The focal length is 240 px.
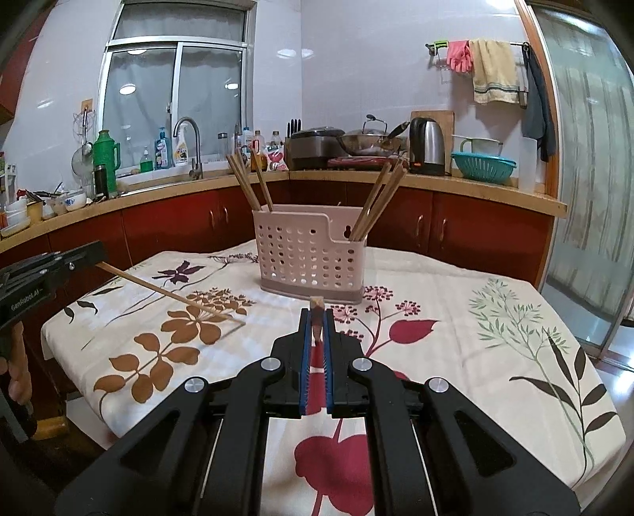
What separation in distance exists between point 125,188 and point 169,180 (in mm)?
289

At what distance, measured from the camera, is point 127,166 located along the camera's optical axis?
1151mm

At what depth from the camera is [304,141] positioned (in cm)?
118.1

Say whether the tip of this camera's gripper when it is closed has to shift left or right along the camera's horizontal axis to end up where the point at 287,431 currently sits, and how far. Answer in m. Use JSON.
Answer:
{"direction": "left", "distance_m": 0.029}

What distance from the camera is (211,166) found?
1.374 metres

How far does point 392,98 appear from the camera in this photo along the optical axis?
3.835 feet

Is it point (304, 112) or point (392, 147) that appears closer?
point (392, 147)

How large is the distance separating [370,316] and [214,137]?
5.399 feet

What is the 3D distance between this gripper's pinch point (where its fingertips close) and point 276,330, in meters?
0.219

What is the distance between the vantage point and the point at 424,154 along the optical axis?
2.572 feet

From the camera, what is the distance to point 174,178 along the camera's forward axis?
122.6 cm

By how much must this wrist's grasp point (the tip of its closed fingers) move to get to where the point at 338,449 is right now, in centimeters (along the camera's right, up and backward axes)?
(1.7, -13.2, -3.4)

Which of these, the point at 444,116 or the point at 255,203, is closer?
the point at 255,203

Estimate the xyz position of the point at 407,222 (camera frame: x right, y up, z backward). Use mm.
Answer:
(293, 108, -753)

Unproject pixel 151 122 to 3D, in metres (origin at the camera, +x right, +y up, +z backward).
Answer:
(-1.104, 0.891, -1.166)

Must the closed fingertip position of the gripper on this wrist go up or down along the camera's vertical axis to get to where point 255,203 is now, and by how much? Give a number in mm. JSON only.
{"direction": "up", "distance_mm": 121}

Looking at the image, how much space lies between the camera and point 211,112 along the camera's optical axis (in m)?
1.418

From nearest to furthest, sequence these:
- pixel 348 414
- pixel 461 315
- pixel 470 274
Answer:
pixel 348 414, pixel 461 315, pixel 470 274

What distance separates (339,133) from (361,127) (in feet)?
0.890

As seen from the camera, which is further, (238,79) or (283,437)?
(238,79)

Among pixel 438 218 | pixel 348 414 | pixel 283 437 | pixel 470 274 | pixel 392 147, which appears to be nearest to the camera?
pixel 348 414

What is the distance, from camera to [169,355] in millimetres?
265

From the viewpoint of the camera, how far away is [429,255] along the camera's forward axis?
2.383ft

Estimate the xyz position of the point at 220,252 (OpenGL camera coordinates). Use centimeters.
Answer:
(-30.2, 1.1, -72.6)

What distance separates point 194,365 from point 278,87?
1.891m

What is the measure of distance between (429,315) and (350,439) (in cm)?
23.4

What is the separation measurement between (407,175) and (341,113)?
3.441 ft
